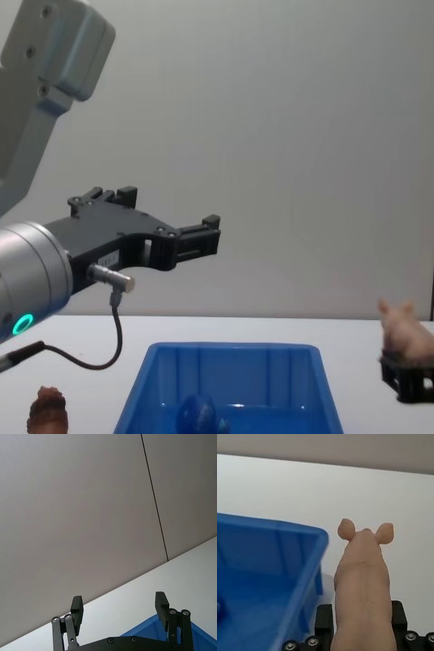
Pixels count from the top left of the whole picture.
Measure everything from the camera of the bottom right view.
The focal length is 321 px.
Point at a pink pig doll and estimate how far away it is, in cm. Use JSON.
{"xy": [362, 580], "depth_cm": 15.6}
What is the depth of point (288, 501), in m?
0.47
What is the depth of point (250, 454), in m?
0.59
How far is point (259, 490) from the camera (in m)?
0.50
